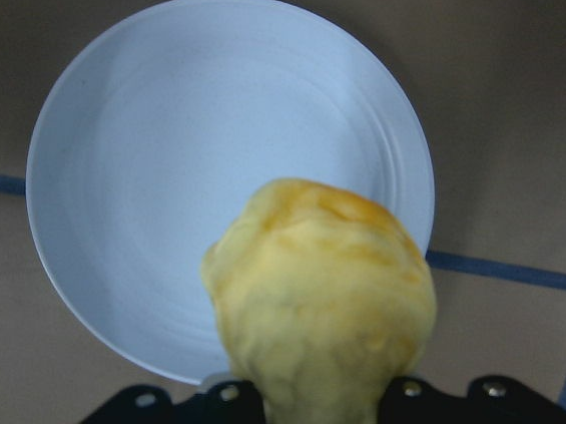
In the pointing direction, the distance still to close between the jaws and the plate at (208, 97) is 9.1 centimetres.
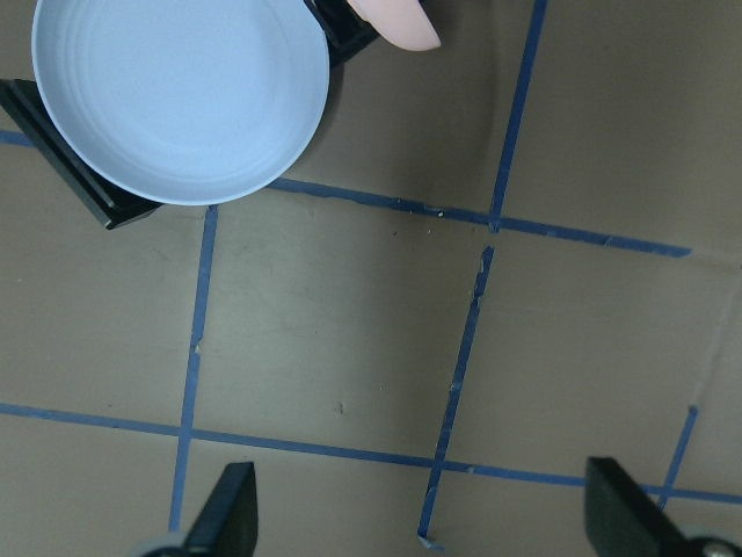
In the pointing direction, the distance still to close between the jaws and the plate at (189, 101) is 27.5 centimetres.
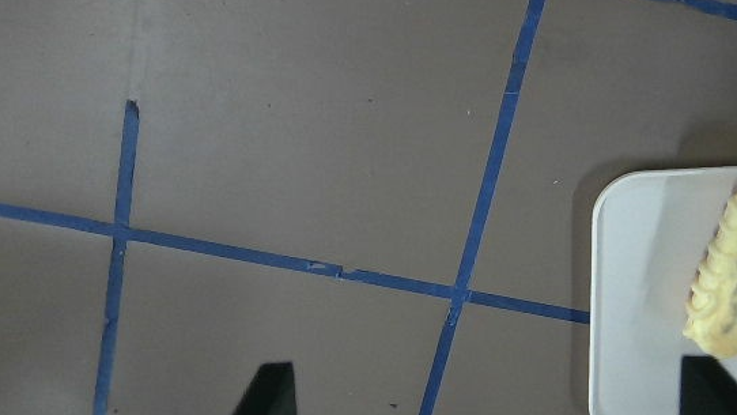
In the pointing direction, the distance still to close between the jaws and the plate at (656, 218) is 29.2 centimetres.
